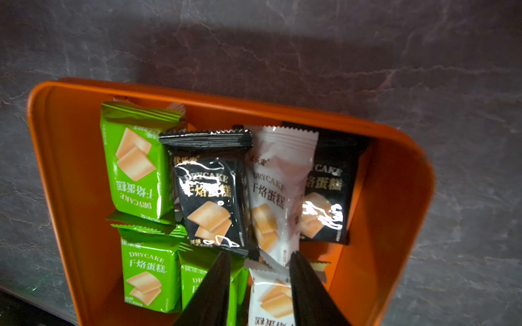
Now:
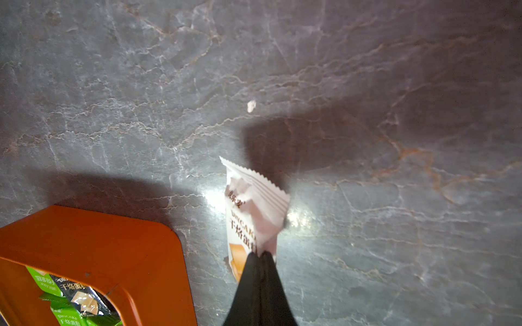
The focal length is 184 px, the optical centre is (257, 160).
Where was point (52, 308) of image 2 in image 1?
[125, 240]
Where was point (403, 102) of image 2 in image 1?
out of view
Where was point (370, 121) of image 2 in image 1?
out of view
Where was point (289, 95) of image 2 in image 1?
out of view
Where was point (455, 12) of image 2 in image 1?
out of view
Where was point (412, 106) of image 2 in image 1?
out of view
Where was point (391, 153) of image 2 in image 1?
out of view
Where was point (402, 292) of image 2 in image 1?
out of view
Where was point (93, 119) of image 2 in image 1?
out of view
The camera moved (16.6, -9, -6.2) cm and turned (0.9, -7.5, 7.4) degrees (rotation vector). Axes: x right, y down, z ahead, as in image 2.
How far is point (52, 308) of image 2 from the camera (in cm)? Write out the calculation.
Match in image 1: (125, 240)
Lens distortion: small, but non-square pixels can throw off triangulation
Depth ~ 21.6 cm
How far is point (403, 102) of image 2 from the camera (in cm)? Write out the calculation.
Match in image 1: out of view, so can't triangulate
Depth ~ 9.7 cm
